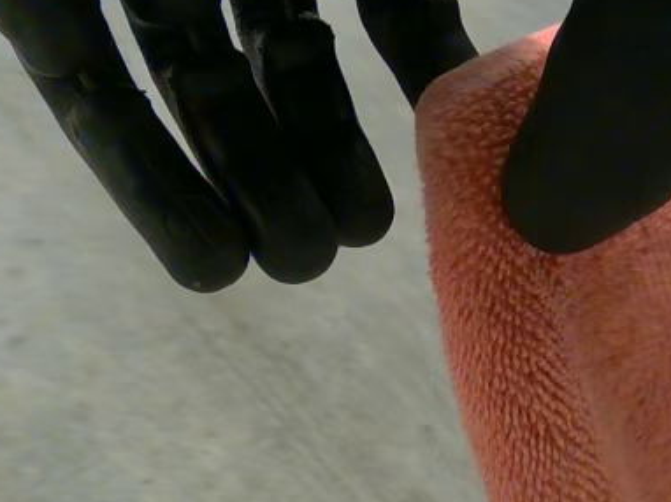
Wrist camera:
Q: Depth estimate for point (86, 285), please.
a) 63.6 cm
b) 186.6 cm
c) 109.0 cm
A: a) 63.6 cm
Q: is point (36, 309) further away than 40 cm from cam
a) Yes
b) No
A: a) Yes
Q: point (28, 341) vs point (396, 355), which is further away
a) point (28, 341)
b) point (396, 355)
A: b) point (396, 355)
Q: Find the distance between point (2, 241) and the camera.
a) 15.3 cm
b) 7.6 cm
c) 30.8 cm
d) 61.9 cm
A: d) 61.9 cm
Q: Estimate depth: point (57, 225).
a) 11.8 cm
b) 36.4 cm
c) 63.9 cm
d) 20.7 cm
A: c) 63.9 cm
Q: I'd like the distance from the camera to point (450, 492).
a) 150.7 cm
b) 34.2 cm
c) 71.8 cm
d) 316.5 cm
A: c) 71.8 cm
